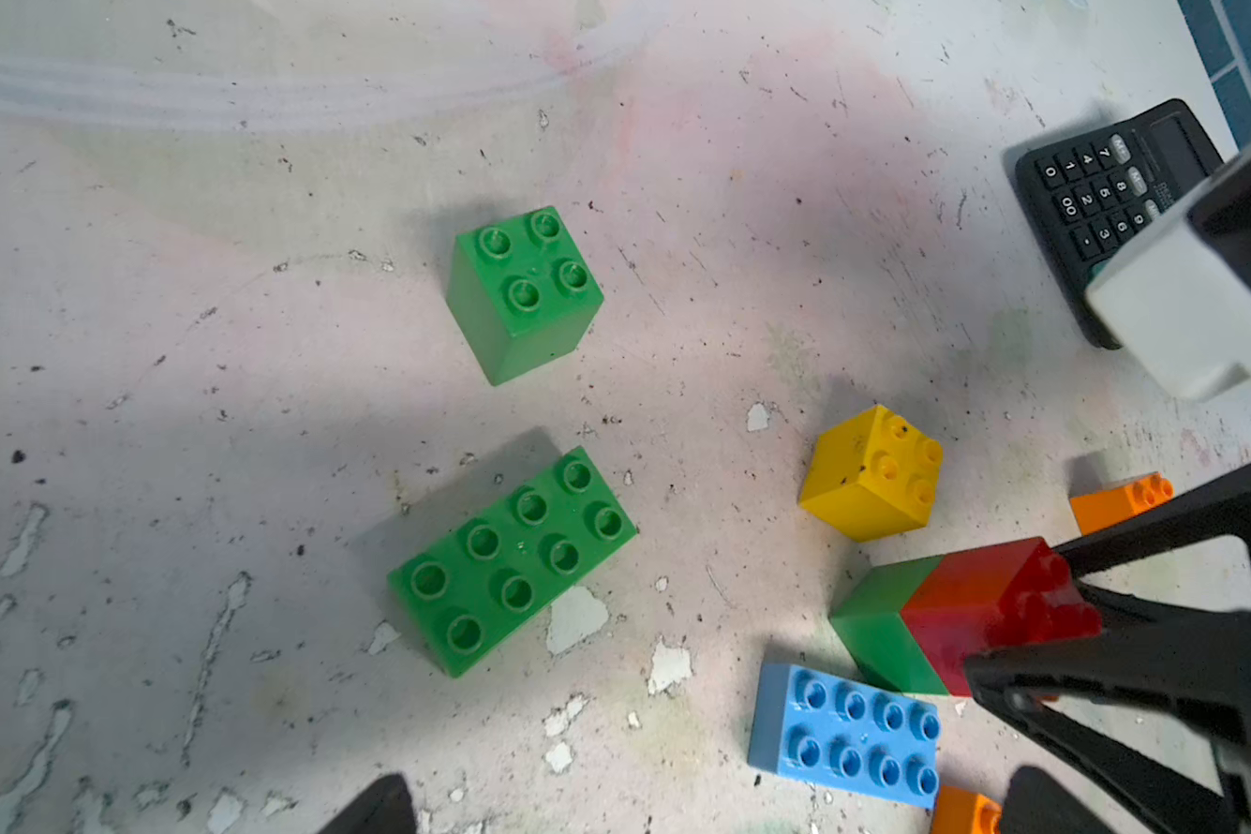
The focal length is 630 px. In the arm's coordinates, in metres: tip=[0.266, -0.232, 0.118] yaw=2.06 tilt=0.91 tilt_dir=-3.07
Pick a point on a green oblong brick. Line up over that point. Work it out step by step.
Green oblong brick: pixel (511, 558)
Where the gripper would land: (542, 722)
Gap right in the image ≈ -0.016 m
Gap up in the image ≈ 0.042 m
Image right, in the arm's axes = (cos(yaw), sin(yaw)) = (cos(2.06), sin(2.06)) = (-0.470, 0.883)
Image up, in the arm's axes = (-sin(yaw), cos(yaw)) = (-0.883, -0.470)
Move = gap right * image right + gap up * image up = -0.016 * (-0.470, 0.883) + 0.042 * (-0.883, -0.470) = (-0.030, -0.034) m
Goal = tip + move = (0.266, -0.232) + (-0.030, -0.034) = (0.236, -0.266) m
Length of the move = sqrt((-0.030)^2 + (-0.034)^2) = 0.045 m
Lined up before moving (within 0.02 m)? 0.045 >= 0.02, so no
